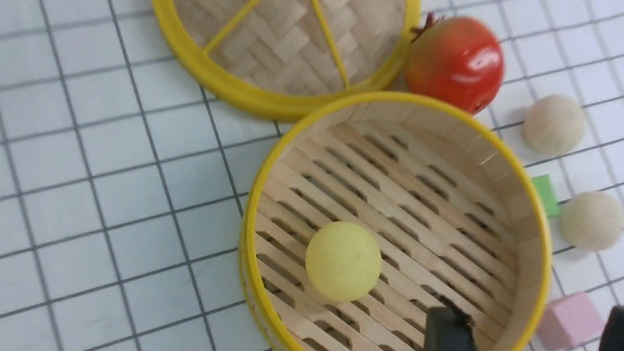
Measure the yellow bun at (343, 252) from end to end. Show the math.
Physical size ≈ 5.6 cm
Edge pixels: (340, 303), (345, 221)
Size in the image = sqrt((345 - 340)^2 + (303 - 221)^2) = 82 px
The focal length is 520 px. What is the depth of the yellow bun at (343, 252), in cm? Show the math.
Depth = focal length * physical size / size in the image = 520 * 5.6 / 82 = 35.5 cm
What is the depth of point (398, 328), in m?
0.375
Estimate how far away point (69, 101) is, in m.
0.397
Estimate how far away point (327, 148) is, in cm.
40.6
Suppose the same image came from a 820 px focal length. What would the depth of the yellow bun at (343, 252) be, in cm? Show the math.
Depth = focal length * physical size / size in the image = 820 * 5.6 / 82 = 56.0 cm
